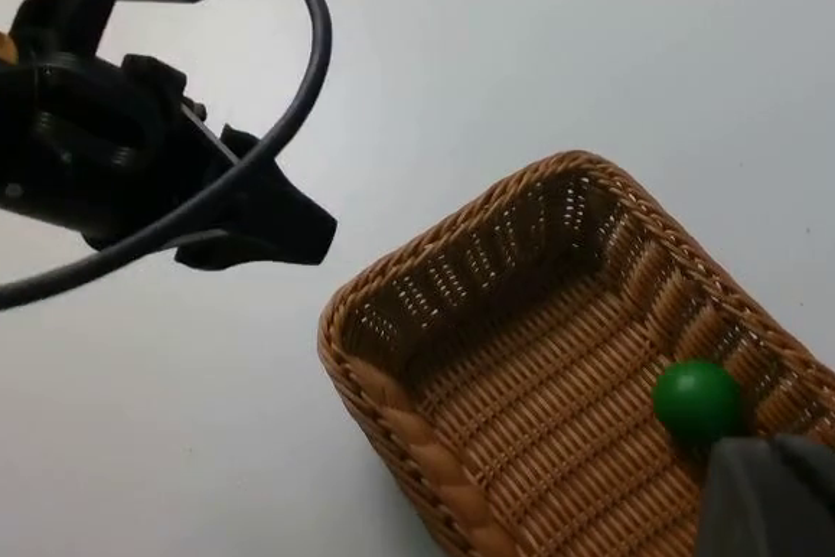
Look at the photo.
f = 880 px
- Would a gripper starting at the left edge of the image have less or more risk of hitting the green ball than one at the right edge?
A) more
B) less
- B
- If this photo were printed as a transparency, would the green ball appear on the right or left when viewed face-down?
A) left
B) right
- A
